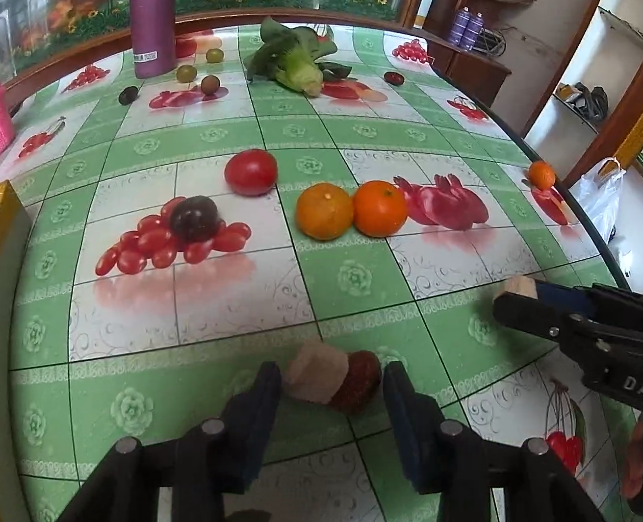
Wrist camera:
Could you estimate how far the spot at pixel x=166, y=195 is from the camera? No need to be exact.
18 cm
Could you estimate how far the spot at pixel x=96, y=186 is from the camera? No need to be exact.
18 cm
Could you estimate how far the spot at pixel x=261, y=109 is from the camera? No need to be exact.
26 cm
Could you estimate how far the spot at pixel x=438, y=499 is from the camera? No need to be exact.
10 cm
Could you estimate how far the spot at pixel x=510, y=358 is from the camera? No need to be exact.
15 cm
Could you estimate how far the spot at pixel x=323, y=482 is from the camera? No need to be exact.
10 cm
